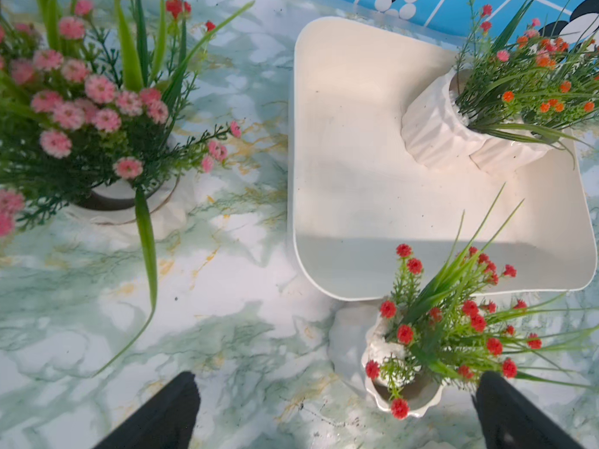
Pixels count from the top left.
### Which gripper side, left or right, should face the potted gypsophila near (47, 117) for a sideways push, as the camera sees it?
left

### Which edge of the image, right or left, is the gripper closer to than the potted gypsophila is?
right

